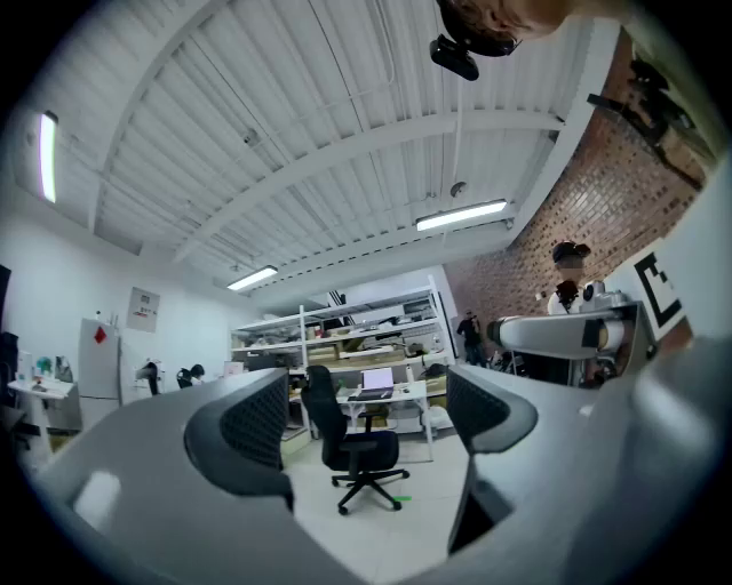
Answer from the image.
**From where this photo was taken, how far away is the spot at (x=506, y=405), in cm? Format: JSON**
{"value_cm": 5.4}

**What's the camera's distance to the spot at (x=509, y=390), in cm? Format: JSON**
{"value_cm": 6.2}

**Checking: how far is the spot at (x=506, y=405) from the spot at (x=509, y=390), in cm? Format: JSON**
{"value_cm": 1.3}

